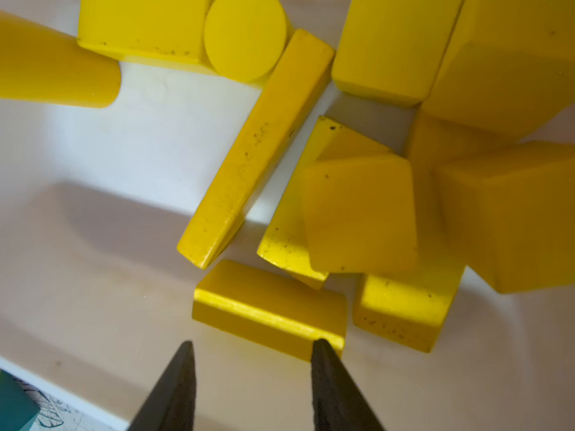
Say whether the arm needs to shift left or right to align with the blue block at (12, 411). Left
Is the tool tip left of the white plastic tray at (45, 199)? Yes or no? No
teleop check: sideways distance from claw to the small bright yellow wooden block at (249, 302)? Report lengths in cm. Left by 0.2 centimetres
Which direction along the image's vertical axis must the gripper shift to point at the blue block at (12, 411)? Down
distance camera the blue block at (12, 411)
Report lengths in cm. Approx. 20.8 centimetres
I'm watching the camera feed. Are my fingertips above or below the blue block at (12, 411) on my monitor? Above
